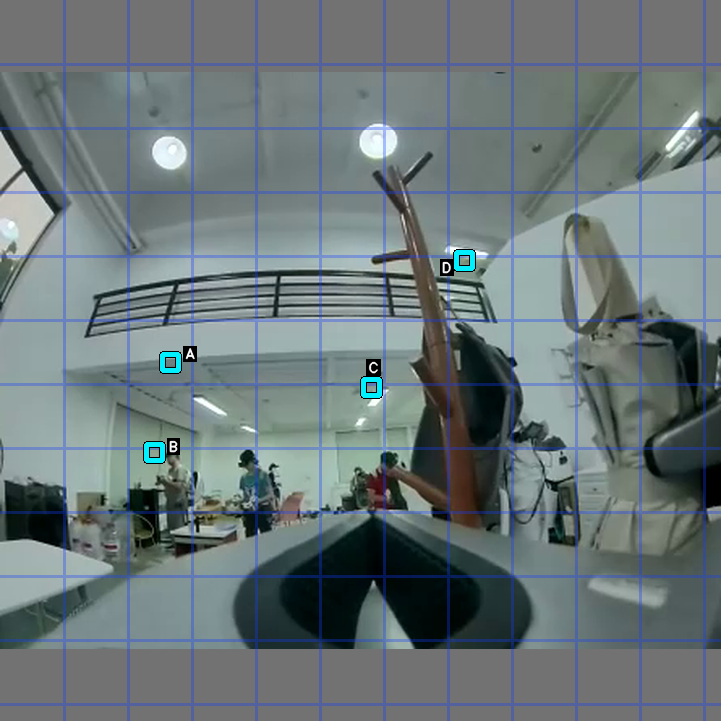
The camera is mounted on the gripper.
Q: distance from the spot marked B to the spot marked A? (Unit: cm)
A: Around 359 cm.
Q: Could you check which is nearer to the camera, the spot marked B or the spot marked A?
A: The spot marked A.
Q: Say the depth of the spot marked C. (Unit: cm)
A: Around 399 cm.
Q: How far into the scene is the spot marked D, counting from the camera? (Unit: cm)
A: Around 522 cm.
